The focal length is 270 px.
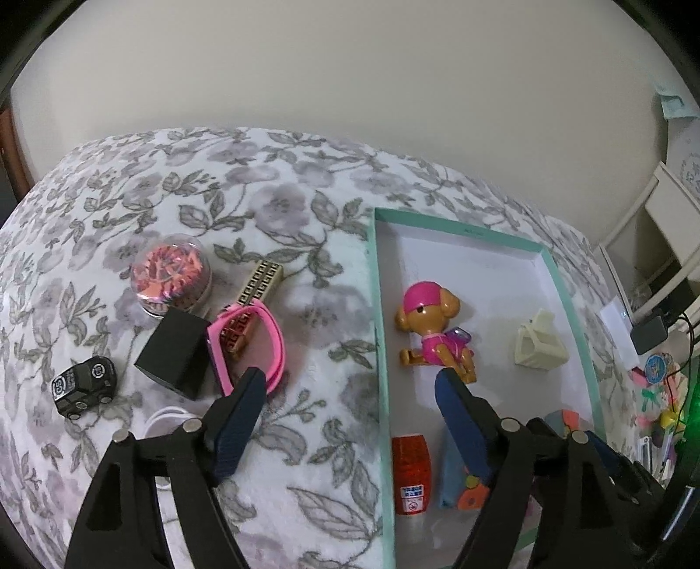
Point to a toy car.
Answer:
[83, 385]

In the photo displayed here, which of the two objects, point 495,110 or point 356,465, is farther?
point 495,110

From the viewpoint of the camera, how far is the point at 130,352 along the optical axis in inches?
6.06

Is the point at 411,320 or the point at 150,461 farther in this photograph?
the point at 411,320

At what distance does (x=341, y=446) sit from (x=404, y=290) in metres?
0.13

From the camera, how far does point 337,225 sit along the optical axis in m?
0.26

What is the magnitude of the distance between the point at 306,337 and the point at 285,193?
0.17 m

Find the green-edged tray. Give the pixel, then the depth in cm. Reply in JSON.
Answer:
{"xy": [379, 332], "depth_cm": 17.2}

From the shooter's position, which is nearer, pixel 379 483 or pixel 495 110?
pixel 379 483

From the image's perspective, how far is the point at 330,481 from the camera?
140mm

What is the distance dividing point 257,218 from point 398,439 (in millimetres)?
226

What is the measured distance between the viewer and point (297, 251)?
0.23 meters

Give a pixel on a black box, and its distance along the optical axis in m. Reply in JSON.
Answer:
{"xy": [173, 352], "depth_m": 0.138}

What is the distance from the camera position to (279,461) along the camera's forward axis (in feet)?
0.47

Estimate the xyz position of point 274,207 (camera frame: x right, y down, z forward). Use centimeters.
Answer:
(-7.6, -9.5, 25.6)

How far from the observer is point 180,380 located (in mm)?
131

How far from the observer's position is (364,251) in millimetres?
243

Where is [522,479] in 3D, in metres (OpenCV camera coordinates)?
(0.045, 0.046, 0.047)

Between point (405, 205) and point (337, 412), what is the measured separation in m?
0.23

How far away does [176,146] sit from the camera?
12.22 inches
